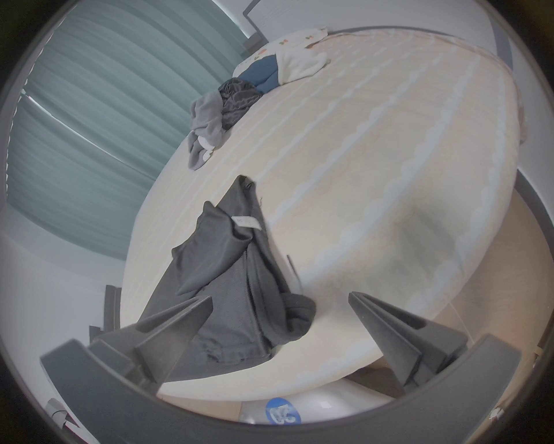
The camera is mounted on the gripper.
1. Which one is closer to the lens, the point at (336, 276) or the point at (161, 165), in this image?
point at (336, 276)
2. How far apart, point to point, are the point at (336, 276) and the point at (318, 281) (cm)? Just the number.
1.7
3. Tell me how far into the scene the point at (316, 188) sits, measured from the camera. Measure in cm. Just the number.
15.9
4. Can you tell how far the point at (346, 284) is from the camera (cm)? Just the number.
10.9
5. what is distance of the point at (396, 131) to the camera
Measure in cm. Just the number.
12.4
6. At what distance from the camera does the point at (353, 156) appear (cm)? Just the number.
14.6
